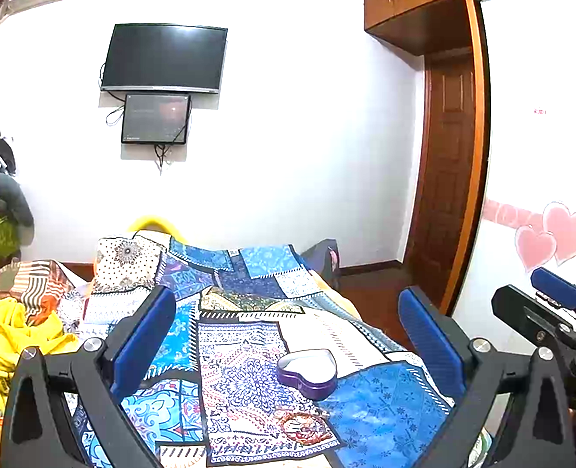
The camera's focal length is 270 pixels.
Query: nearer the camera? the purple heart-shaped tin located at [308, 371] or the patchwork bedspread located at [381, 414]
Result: the patchwork bedspread
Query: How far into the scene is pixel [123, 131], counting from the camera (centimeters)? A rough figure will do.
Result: 121 cm
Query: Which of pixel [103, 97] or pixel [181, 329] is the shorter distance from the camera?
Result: pixel [181, 329]
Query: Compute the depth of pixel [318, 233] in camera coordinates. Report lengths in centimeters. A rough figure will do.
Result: 198 cm
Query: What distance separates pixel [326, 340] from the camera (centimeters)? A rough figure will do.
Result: 51 cm
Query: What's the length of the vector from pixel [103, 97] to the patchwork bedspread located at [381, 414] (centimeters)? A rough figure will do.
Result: 182 cm
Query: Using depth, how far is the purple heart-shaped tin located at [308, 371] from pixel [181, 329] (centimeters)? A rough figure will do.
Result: 25 cm
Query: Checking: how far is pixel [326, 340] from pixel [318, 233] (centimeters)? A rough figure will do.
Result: 149 cm
